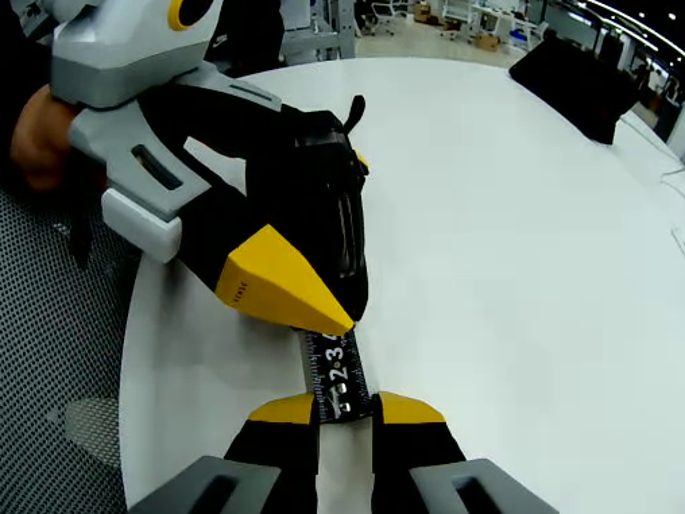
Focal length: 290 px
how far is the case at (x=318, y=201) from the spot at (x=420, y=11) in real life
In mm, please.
The distance is about 4257 mm.
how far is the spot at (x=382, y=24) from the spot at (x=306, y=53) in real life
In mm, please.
The distance is about 2870 mm.
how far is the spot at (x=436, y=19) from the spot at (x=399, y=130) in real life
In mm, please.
The distance is about 3930 mm.
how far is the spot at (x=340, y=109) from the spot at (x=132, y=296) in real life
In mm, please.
The distance is about 263 mm.
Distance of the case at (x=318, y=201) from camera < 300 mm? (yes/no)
Yes.
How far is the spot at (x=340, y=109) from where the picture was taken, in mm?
279 mm or so.
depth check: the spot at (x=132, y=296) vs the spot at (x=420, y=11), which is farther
I think the spot at (x=420, y=11).
